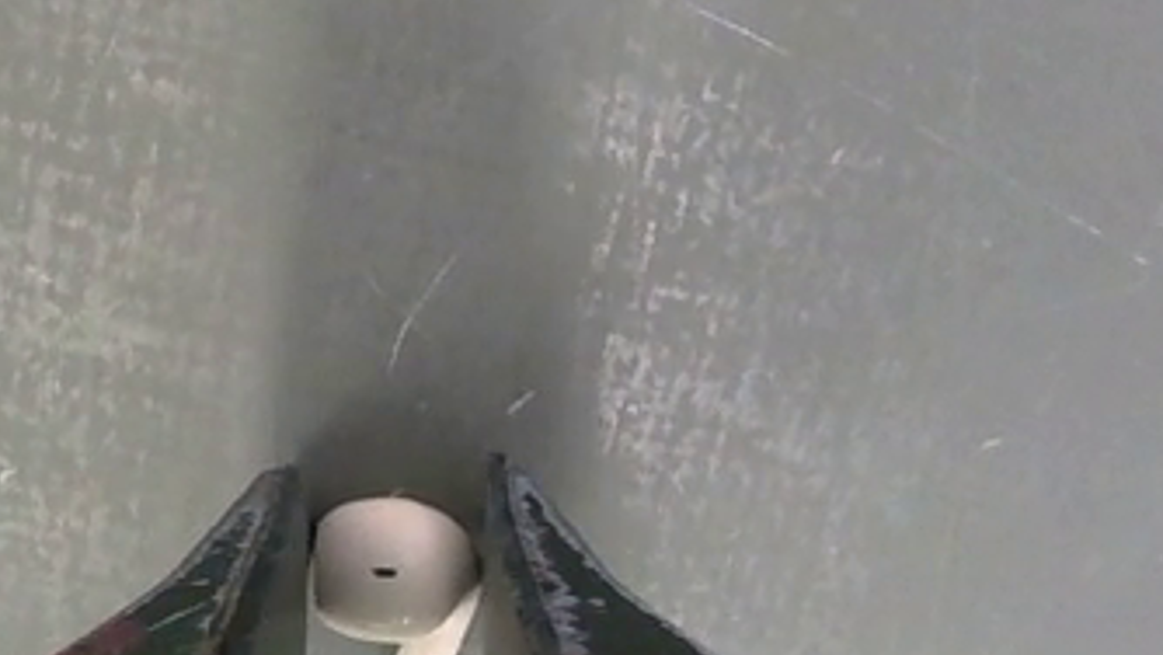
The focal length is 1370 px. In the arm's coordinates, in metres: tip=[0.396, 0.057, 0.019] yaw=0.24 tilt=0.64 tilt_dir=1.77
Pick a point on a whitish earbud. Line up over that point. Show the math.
Whitish earbud: at (391, 569)
Spot straight below the gripper: (397, 499)
Error right in the picture ≈ 0.000 m
Error up in the picture ≈ -0.005 m
Picture right, in the arm's axes = (cos(yaw), sin(yaw)) = (cos(0.24), sin(0.24)) = (0.971, 0.238)
Picture up, in the arm's axes = (-sin(yaw), cos(yaw)) = (-0.238, 0.971)
Move = error right × picture right + error up × picture up = 0.000 × (0.971, 0.238) + (-0.005) × (-0.238, 0.971) = (0.001, -0.005) m
Goal = tip + move = (0.396, 0.057) + (0.001, -0.005) = (0.397, 0.052) m
Distance to move = √(0.001² + (-0.005)²) = 0.005 m
Lined up to begin with (within 0.02 m)? 0.005 < 0.02, so yes
